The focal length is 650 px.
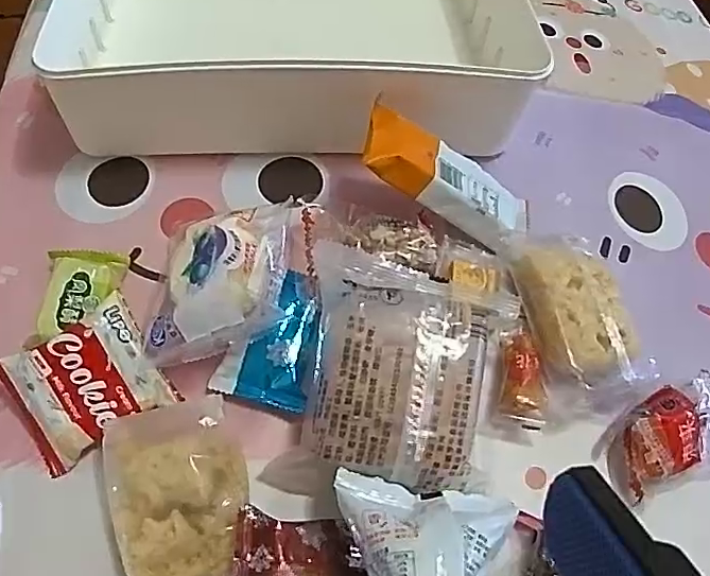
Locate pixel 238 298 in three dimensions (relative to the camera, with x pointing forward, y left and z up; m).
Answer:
(0.303, 0.055, -0.005)

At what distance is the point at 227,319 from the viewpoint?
30.2 cm

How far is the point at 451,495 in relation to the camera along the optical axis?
11.38 inches

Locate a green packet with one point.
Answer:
(81, 290)

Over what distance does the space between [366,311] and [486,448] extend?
4.01 inches

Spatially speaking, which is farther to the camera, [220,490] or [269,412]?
[269,412]

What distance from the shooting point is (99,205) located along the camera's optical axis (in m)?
0.380

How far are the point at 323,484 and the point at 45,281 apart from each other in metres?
0.197

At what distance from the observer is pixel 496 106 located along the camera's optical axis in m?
0.377

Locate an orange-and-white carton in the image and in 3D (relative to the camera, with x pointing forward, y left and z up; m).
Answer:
(439,177), at (0.352, -0.047, 0.060)

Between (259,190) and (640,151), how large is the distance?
0.932 feet

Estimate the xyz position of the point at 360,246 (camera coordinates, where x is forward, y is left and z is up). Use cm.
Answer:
(34.9, -0.3, 2.2)

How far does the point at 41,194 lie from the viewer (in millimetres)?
379

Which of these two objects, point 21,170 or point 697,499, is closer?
point 697,499

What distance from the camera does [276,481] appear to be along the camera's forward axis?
311mm

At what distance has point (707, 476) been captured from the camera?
0.331 m

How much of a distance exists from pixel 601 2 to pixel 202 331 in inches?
19.37

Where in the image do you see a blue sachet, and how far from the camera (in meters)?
[274,360], 0.323 meters

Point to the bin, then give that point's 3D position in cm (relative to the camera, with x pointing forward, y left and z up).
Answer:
(288, 13), at (48.6, 4.8, 21.9)

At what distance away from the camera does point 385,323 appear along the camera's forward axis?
297mm

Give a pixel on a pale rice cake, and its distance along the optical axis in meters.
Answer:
(569, 311), 0.341 meters

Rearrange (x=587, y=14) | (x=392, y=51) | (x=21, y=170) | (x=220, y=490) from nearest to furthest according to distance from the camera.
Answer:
(x=220, y=490)
(x=21, y=170)
(x=392, y=51)
(x=587, y=14)

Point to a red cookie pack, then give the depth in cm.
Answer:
(78, 391), 30.1 cm
